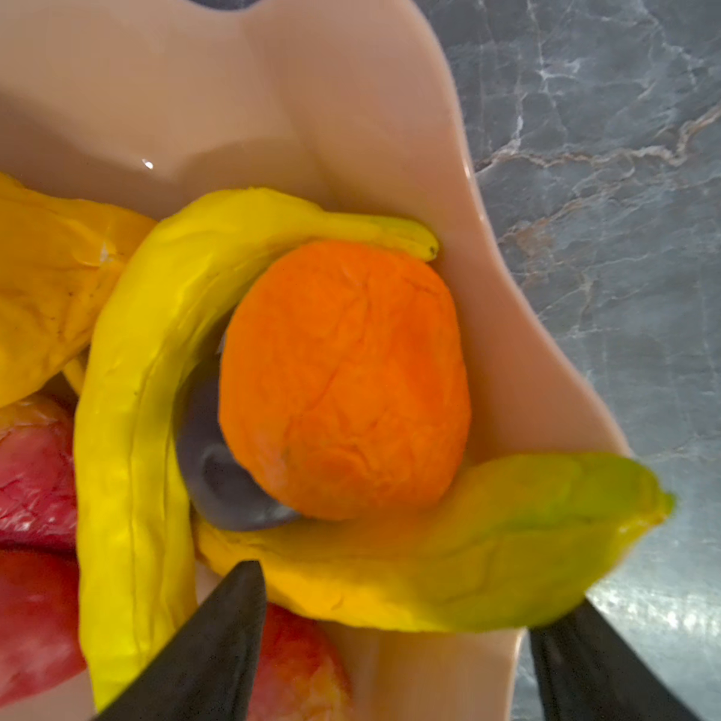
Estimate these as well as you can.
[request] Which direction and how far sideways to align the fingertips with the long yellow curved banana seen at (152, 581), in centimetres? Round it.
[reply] 6 cm to the left to line up with the long yellow curved banana seen at (152, 581).
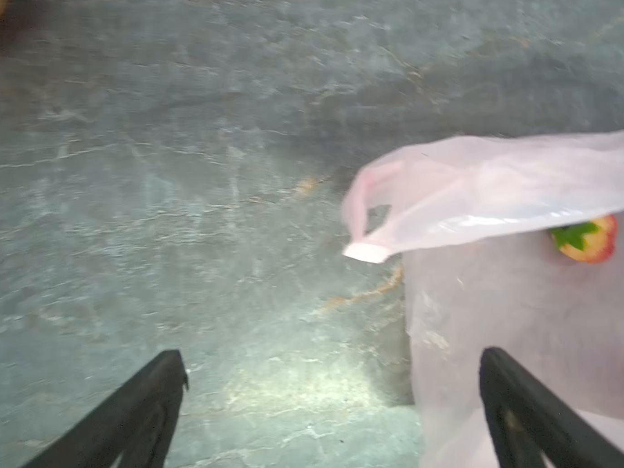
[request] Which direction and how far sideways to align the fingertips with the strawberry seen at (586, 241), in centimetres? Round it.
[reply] 23 cm to the right to line up with the strawberry seen at (586, 241).
